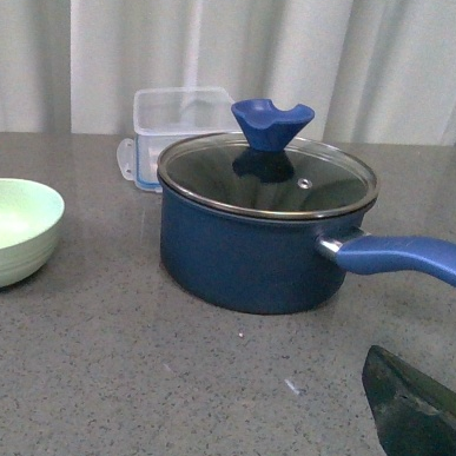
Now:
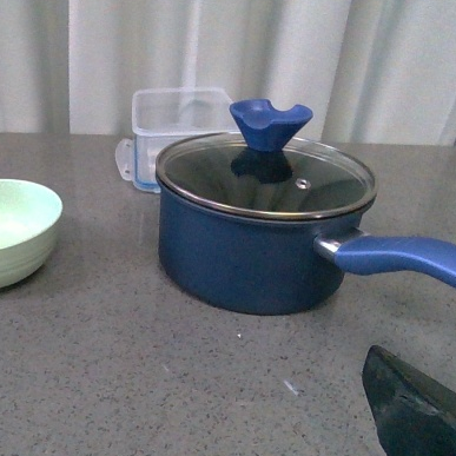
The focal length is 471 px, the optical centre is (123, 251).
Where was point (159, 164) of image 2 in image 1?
[161, 163]
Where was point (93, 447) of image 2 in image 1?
[95, 445]
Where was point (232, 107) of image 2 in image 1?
[234, 107]
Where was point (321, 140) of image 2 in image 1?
[322, 140]
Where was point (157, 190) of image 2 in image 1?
[158, 189]
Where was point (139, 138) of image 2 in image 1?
[141, 137]
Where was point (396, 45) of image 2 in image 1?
[398, 45]
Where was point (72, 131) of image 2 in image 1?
[73, 130]
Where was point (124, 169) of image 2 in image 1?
[125, 168]
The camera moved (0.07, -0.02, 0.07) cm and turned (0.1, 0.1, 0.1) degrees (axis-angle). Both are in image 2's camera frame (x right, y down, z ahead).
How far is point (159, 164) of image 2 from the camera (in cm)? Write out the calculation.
Same point in image 1: (161, 163)
Lens distortion: small
Corrected for the turn = (161, 163) rotated by (-0.1, -0.1, -0.1) degrees = (160, 164)
Disparity in x = 160 - 159 = 1 px, too small to triangulate
Estimated depth ~ 37.9 cm
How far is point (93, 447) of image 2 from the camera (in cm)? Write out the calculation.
Same point in image 1: (95, 445)
Lens distortion: small
Corrected for the turn = (95, 445) rotated by (-0.1, -0.1, -0.1) degrees = (94, 446)
Disparity in x = 94 - 93 = 1 px, too small to triangulate
Estimated depth ~ 25.7 cm
